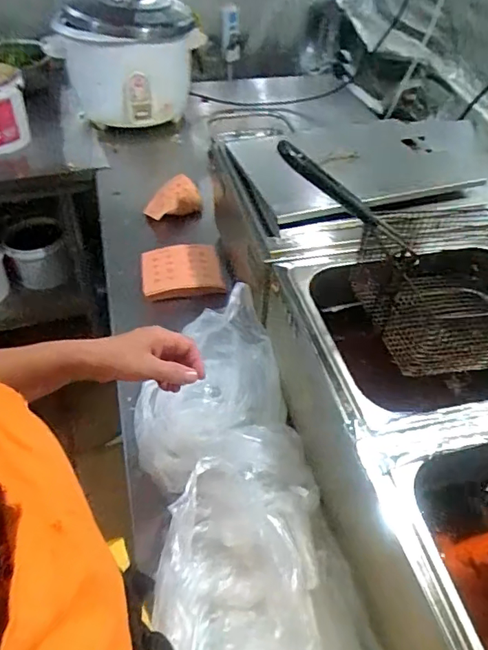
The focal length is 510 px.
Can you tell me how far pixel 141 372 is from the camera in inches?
21.71

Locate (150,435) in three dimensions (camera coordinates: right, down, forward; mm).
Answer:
(-125, 148, 679)

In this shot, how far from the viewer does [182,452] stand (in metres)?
0.658

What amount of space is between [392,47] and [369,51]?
15.6 cm

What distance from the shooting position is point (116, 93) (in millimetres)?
1322

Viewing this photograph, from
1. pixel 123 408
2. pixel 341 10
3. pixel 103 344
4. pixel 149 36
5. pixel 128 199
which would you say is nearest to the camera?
pixel 103 344

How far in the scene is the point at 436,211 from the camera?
74.2 centimetres

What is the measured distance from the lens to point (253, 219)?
77.8cm

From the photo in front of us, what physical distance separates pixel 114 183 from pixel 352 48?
3.434 feet

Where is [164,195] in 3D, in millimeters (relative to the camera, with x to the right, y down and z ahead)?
(-167, -269, 1064)

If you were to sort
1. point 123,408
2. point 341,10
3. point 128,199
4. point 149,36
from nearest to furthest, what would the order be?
1. point 123,408
2. point 149,36
3. point 128,199
4. point 341,10

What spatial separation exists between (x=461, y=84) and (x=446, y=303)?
0.936m

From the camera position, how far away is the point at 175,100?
142.4cm

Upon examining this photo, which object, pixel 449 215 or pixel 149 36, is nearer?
pixel 449 215

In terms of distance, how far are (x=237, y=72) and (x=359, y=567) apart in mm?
1745

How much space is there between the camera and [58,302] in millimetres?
1711

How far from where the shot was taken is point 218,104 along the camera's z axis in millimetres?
1503

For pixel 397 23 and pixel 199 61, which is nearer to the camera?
pixel 397 23

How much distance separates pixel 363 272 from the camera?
67.6 centimetres

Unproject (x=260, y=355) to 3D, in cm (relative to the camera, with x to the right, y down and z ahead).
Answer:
(2.5, 4.5, 75.7)

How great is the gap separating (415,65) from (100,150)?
0.912 m

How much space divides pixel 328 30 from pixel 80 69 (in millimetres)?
995

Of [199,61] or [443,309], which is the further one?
[199,61]
